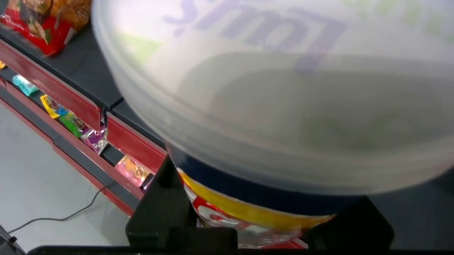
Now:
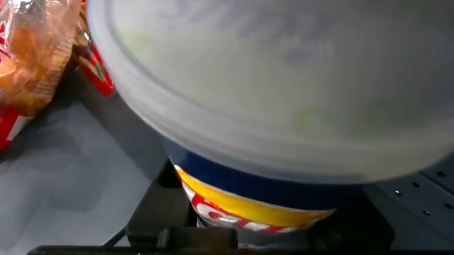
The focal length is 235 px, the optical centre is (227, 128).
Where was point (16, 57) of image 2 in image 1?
out of view
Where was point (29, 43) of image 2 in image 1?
out of view
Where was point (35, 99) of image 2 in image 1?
[79, 19]
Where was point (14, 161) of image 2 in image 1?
[76, 54]
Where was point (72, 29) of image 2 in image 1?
out of view
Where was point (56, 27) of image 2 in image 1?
out of view
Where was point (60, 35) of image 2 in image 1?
out of view
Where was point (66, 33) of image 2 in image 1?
out of view
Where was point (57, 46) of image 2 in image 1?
out of view
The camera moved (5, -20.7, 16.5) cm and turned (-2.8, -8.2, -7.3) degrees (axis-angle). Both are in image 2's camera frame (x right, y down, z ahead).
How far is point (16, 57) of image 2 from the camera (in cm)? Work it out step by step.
Same point in image 1: out of view, so can't triangulate
Depth by eye: about 23.0 cm
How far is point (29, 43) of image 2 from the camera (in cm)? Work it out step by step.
Same point in image 1: out of view, so can't triangulate
Depth by eye: about 22.7 cm
